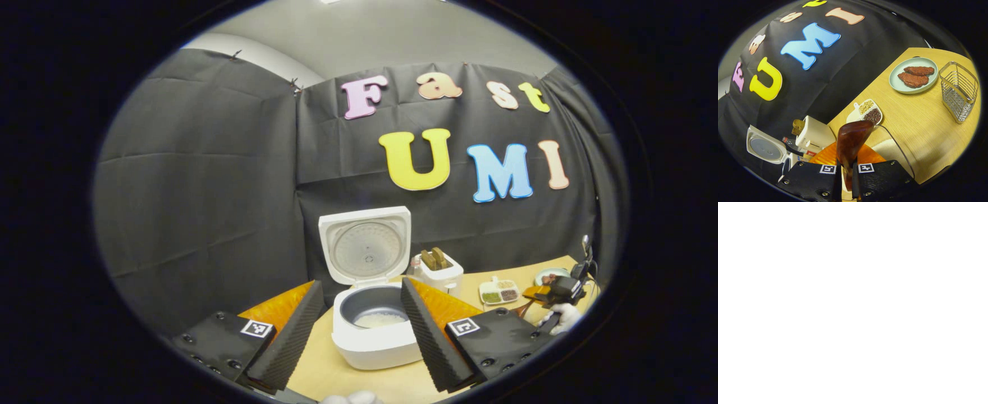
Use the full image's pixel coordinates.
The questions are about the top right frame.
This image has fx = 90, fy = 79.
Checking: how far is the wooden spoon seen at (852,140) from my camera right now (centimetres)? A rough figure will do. 7 cm.
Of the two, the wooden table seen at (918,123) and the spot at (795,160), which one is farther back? The spot at (795,160).
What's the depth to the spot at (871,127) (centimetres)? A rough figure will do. 7 cm.
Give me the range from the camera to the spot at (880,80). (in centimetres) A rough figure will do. 46 cm.
